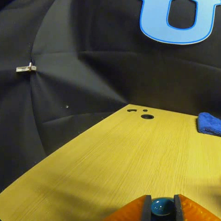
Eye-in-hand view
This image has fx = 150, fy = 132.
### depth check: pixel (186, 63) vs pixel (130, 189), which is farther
Pixel (186, 63).

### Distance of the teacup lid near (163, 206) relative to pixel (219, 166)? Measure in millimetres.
281mm.

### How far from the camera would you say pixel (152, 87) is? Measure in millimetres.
666mm.

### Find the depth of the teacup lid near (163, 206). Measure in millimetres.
100mm.

